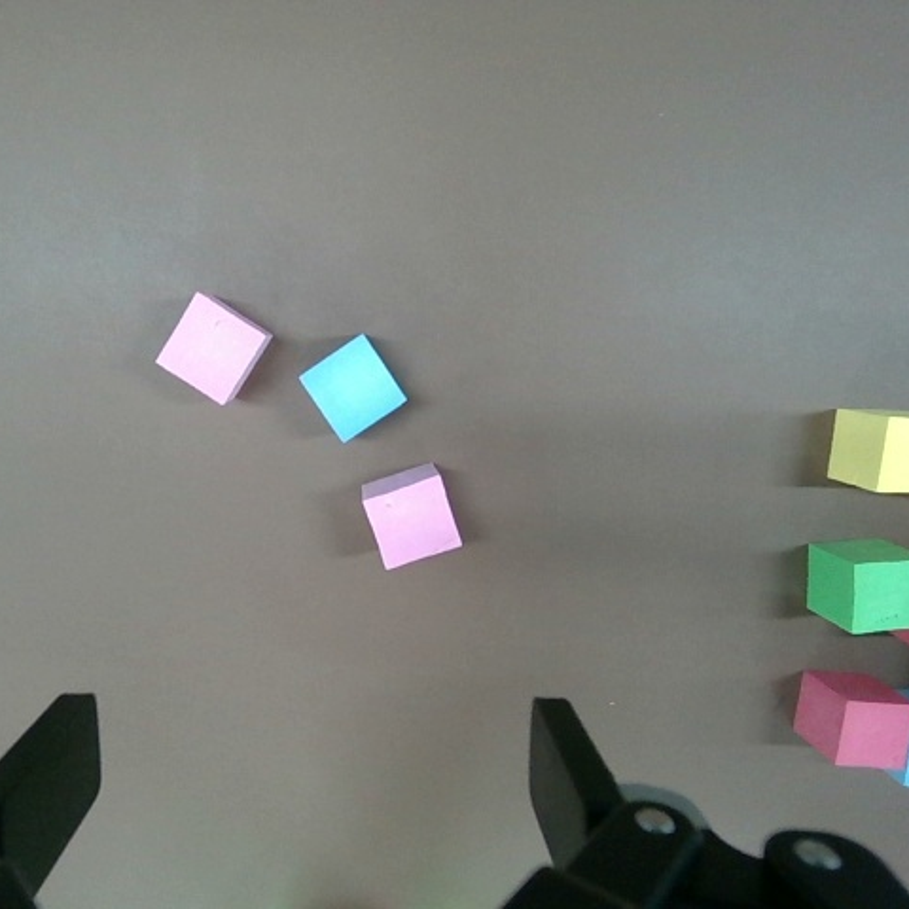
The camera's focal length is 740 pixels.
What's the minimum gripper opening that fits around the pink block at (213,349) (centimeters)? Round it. 6 cm
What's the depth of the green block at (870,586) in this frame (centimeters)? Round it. 58 cm
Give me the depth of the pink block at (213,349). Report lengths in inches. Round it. 22 in
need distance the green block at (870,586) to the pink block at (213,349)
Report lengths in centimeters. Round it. 55 cm
